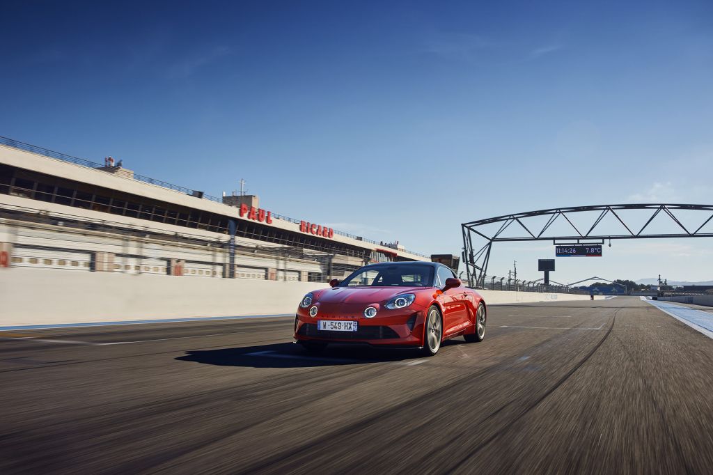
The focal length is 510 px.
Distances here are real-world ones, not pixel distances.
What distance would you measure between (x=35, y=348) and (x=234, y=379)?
3814 millimetres

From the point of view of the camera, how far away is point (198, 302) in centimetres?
1570

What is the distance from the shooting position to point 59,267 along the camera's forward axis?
1170cm

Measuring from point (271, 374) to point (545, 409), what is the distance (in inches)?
101

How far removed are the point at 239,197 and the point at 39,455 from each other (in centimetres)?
7001

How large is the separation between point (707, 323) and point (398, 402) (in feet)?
49.9

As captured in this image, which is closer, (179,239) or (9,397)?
(9,397)

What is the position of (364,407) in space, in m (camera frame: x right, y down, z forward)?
(0.06, 1.23, 3.71)

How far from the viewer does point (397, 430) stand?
313cm

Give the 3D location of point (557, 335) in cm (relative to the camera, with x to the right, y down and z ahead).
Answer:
(394, 192, 1007)

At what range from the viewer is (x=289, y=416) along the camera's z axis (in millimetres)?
3393

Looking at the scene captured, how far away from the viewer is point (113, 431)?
9.86ft

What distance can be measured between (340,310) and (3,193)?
117 ft

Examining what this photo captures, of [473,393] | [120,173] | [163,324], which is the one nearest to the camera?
[473,393]

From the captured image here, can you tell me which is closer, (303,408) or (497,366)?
(303,408)

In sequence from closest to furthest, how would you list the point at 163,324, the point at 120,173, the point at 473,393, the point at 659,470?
the point at 659,470 → the point at 473,393 → the point at 163,324 → the point at 120,173

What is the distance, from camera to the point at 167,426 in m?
3.13

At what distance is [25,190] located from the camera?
34.8m

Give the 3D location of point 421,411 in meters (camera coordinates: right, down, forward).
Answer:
(0.46, 1.23, 3.63)

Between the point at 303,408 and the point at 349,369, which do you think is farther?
the point at 349,369

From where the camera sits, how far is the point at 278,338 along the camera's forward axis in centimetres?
881

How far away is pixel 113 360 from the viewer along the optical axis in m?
5.91

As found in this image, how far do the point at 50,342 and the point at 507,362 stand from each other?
6607mm
